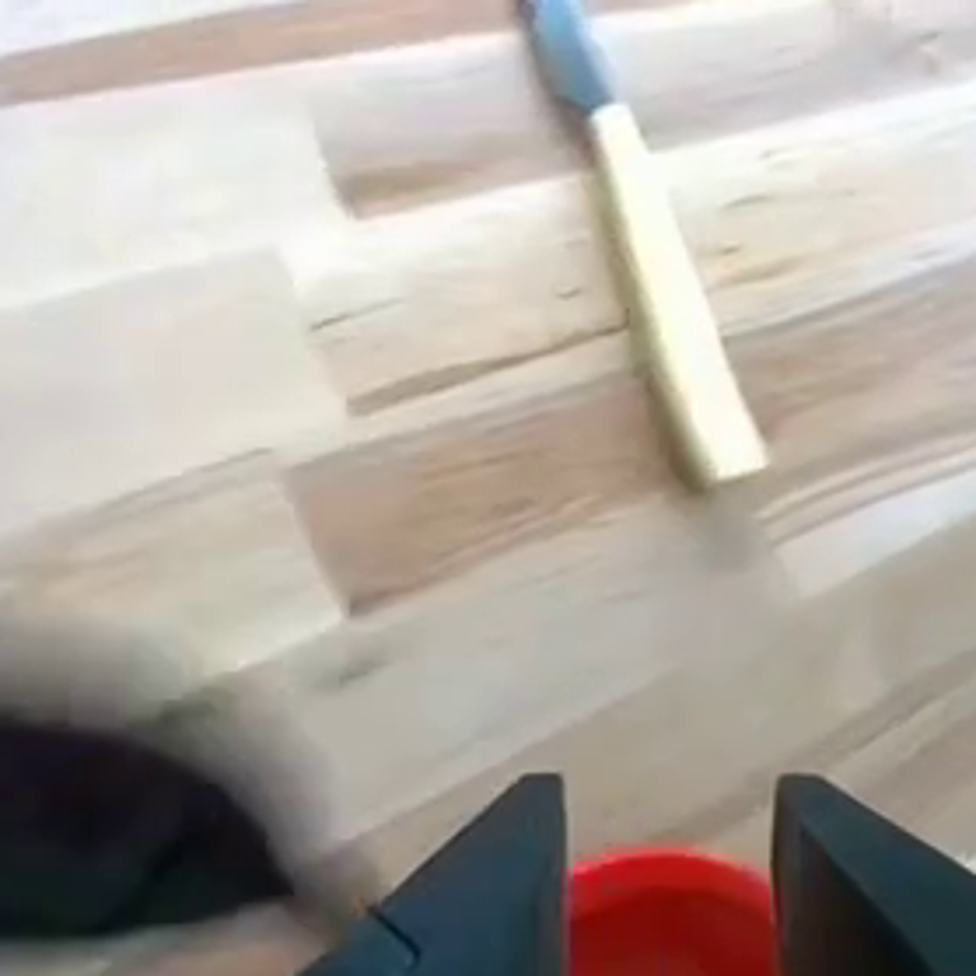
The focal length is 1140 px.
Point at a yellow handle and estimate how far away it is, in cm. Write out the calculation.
Position in the image: (694, 379)
Edge pixels: (594, 115), (733, 477)
Size in pixels = √((733 - 594)² + (477 - 115)²) = 388 px
Actual size ≈ 10.9 cm
Distance = focal length × actual size / size in pixels = 1140 × 10.9 / 388 = 32.0 cm
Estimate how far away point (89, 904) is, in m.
0.224
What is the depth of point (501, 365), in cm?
29.0
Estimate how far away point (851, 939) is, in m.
0.083
